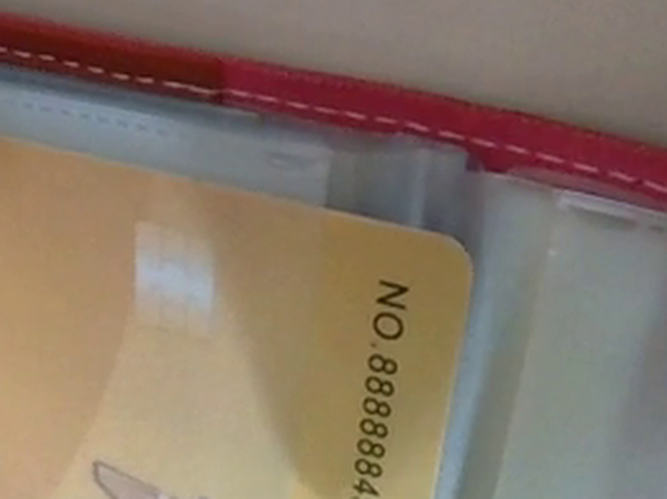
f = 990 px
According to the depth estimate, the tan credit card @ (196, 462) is 10.0cm from the camera.
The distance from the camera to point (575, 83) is 8.2cm.
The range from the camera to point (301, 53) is 9.1cm.
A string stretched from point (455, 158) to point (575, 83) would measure 1.1cm.
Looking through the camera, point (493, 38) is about 8.4cm away.
